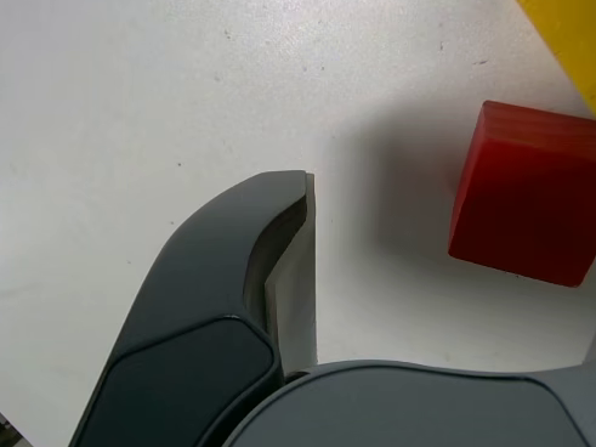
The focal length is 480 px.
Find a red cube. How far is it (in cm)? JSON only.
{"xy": [541, 193], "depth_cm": 13.0}
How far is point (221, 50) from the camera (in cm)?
18.0
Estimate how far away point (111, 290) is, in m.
0.278
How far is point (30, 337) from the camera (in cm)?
33.5
